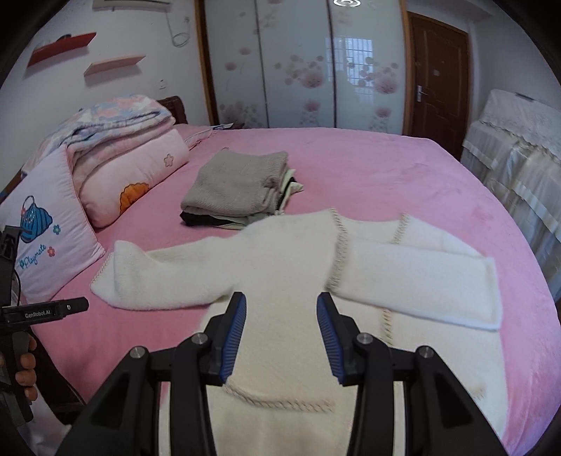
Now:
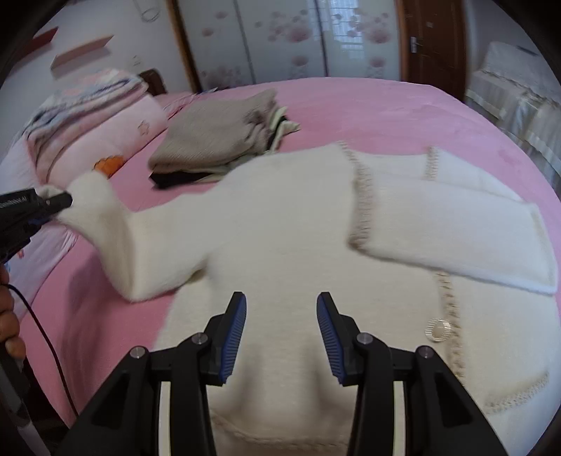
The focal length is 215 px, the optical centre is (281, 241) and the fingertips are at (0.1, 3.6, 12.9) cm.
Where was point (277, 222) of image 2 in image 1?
[280, 269]
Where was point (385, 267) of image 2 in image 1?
[347, 304]
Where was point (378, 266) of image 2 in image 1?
[342, 303]
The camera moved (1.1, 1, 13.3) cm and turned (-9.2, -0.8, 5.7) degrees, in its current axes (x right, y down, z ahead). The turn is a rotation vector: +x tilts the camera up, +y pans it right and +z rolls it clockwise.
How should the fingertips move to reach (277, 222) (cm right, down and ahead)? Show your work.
In image 1: (280, 269)
Lens distortion: small
With the camera's turn undone = (280, 269) rotated by (9.2, 0.8, -5.7) degrees = (284, 234)
Shift in y = 234 - 222 = 12 px
Pixels from centre = 234 - 241 = -7 px
Depth = (focal length × move down - pixels from centre × move ahead) / shift = (215 × 1 - (-7) × 13.3) / 12 = (215 - (-93.1)) / 12 = 308.1 / 12 = 25.7 cm
Right of the camera = (x - centre x) × depth / focal length = (277 - 281) × 25.7 / 215 = -0.5 cm
Down from the camera = (y - centre y) × depth / focal length = (222 - 241) × 25.7 / 215 = -2.3 cm
From the fingertips = (right, down, depth) - fingertips = (-0.5, -2.3, 25.7) - (0.1, 3.6, 12.9) = (-0.6, -5.9, 12.8) cm
Is that point where the fingertips would close? no
